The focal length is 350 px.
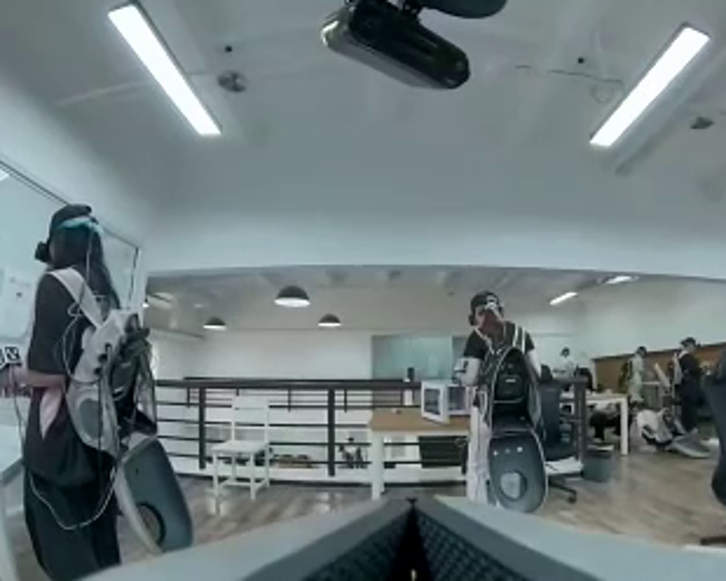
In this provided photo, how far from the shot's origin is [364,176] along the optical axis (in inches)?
140.53

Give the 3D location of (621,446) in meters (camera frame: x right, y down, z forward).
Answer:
(3.003, 1.806, 3.226)

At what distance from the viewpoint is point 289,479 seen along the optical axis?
9.963ft

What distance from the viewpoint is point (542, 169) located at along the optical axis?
3453mm

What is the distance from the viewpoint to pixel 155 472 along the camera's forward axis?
42.32 inches

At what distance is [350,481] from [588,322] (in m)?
5.783

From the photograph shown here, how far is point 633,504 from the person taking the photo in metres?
1.837

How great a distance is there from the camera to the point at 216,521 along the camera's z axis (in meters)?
2.116

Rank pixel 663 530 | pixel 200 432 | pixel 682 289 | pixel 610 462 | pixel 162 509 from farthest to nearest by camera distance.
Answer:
1. pixel 682 289
2. pixel 200 432
3. pixel 610 462
4. pixel 663 530
5. pixel 162 509

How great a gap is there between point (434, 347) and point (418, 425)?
13.687 ft

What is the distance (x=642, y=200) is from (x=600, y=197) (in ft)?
1.953

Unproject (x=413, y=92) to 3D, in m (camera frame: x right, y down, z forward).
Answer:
(0.436, -1.859, 3.056)

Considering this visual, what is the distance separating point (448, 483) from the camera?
272.3 centimetres

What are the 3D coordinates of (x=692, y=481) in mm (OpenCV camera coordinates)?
(2746, 1588, 1958)

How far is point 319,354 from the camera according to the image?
618.1cm

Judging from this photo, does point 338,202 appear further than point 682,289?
No

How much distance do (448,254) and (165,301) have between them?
5621 millimetres

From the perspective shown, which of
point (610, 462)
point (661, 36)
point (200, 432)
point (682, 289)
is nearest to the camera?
point (661, 36)

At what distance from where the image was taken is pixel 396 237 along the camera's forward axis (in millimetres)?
3394

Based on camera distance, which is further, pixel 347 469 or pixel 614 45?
pixel 347 469

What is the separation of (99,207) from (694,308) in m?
7.811

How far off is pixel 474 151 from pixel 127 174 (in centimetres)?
353.4
